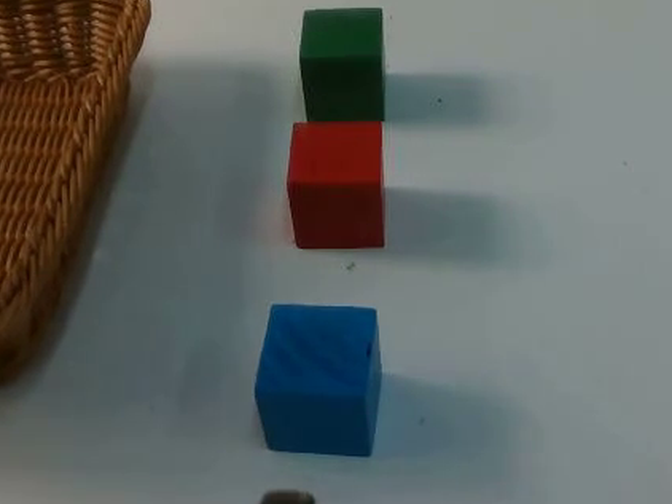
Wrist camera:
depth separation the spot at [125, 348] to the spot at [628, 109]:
10.4 cm
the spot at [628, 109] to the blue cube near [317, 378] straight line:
30.3 cm
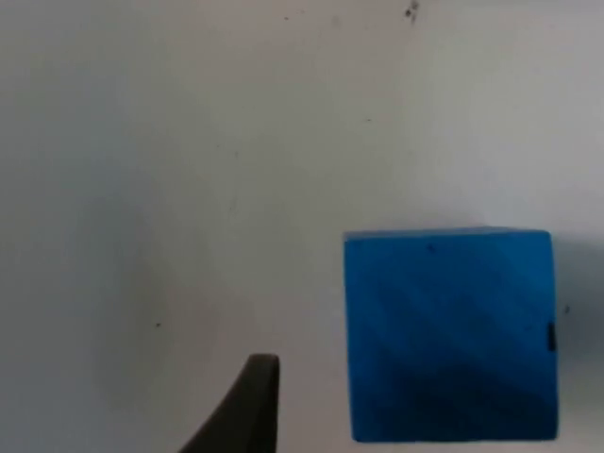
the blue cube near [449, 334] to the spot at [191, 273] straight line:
9.3 cm
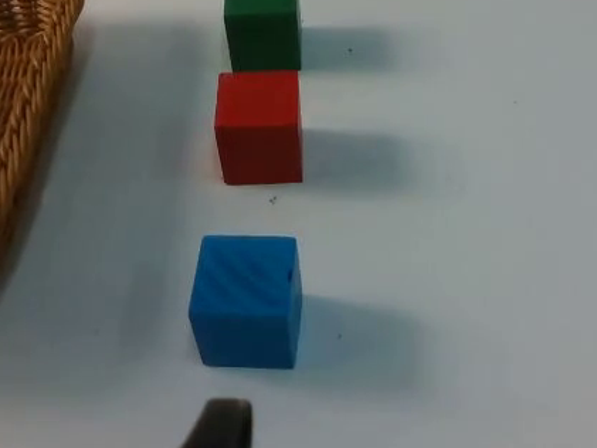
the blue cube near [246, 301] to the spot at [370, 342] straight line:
8.0 cm
